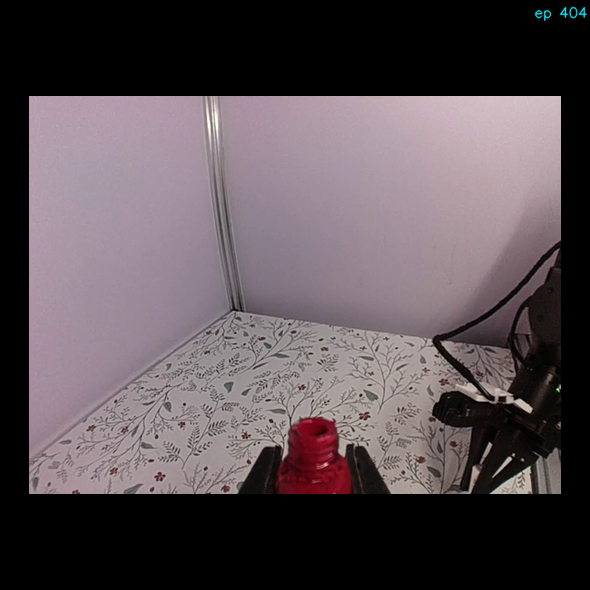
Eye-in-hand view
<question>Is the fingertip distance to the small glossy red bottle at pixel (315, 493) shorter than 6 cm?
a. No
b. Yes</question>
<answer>b</answer>
